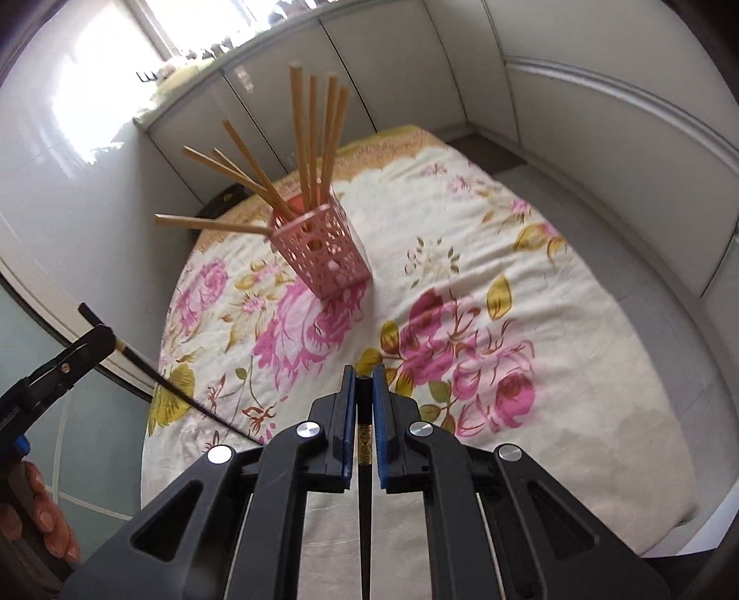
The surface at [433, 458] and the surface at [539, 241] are 26 cm apart.
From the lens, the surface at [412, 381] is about 22 cm away.
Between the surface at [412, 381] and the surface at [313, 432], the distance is 15 cm.
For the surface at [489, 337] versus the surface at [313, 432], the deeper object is the surface at [489, 337].
